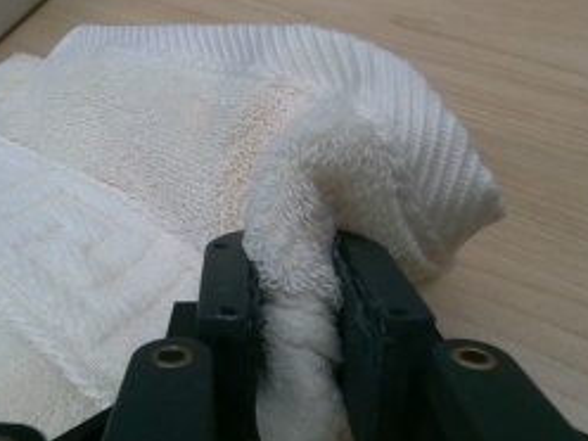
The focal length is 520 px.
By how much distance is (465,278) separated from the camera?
0.501ft

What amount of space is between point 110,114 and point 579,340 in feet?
0.440

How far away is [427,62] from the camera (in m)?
0.204

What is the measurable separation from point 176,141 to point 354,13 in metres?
0.142

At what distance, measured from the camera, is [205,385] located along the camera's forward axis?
0.061 metres

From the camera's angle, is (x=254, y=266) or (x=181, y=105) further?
(x=181, y=105)

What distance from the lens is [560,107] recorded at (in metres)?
0.183

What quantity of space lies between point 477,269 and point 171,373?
11.4 centimetres

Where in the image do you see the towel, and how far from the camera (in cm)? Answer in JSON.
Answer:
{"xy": [136, 145], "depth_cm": 12.0}

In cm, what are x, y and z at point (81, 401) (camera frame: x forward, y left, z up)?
(8.0, 3.5, -3.0)

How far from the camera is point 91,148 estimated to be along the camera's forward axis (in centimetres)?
12.7

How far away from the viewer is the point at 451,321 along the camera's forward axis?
146mm

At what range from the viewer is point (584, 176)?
0.167m

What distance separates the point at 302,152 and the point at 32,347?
58mm

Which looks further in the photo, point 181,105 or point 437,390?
point 181,105

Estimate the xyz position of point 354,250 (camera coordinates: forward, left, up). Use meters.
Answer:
(0.090, -0.010, -0.005)

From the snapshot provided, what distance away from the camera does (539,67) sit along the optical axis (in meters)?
0.194
